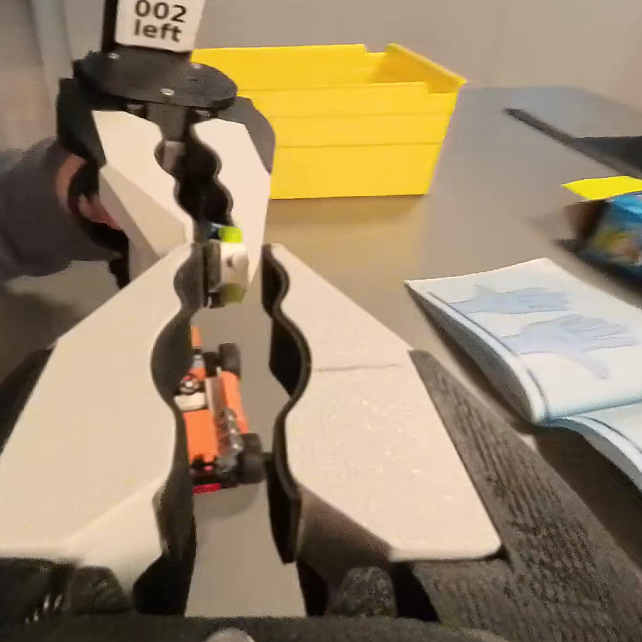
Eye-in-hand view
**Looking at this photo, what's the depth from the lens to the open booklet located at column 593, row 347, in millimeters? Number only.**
299

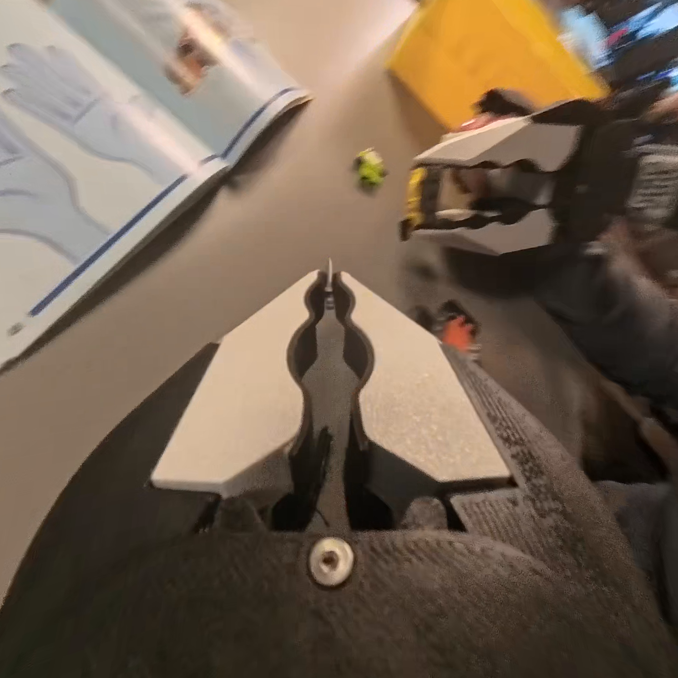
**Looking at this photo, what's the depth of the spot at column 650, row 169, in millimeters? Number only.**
225

